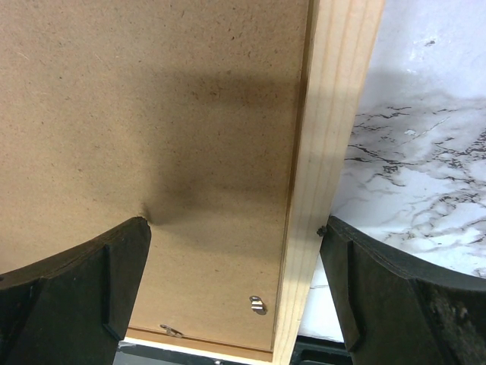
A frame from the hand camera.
How far away from the fingertips is the small metal clip @ (259, 307)? Round it. Spell it out. Three inches
